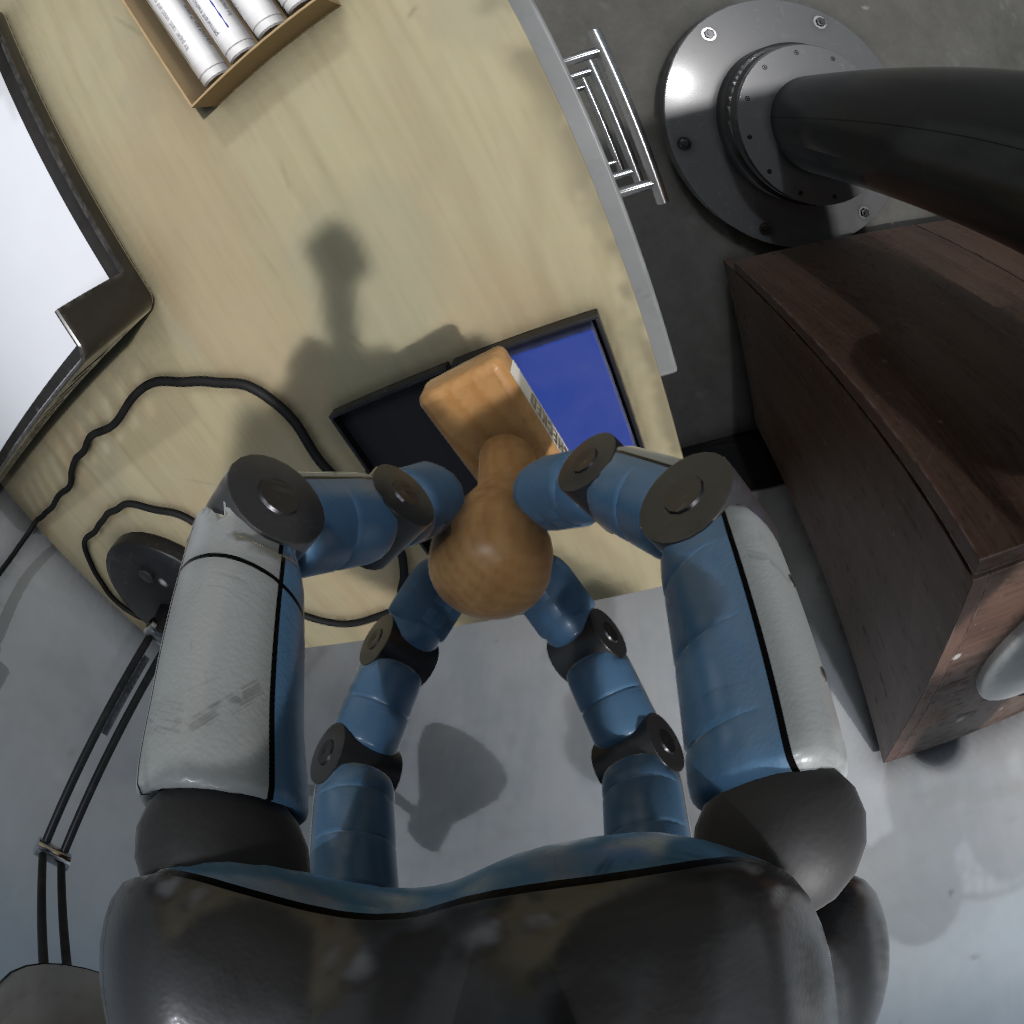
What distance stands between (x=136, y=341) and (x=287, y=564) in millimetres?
281

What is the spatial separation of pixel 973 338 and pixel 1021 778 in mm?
569

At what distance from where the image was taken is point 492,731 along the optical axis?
820 millimetres

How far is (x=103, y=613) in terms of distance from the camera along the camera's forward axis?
0.446 m

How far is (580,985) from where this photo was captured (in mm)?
19

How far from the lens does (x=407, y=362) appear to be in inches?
9.50

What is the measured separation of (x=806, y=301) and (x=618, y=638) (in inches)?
26.17

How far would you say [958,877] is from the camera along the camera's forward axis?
13.39 inches

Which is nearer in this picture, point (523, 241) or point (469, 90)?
point (469, 90)

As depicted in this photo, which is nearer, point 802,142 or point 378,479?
point 378,479

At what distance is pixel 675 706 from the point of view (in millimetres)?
720

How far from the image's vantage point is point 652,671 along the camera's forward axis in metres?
0.783

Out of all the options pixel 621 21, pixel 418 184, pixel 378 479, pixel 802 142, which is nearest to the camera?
pixel 378 479

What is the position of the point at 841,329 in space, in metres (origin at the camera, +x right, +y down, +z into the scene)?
(0.398, -0.220, 0.506)

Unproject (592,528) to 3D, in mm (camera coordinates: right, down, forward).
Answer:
(48, 10, 304)

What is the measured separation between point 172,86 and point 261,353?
153 millimetres

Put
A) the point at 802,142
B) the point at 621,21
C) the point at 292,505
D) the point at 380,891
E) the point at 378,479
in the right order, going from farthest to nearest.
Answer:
the point at 621,21 → the point at 802,142 → the point at 378,479 → the point at 292,505 → the point at 380,891

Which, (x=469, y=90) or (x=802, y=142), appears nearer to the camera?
(x=469, y=90)

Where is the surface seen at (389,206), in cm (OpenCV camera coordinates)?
(-5.2, -13.1, 18.9)

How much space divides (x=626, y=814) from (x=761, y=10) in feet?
3.425

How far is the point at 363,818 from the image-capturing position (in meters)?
0.094

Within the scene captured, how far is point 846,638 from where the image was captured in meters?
0.662

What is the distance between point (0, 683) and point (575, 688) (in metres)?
0.559
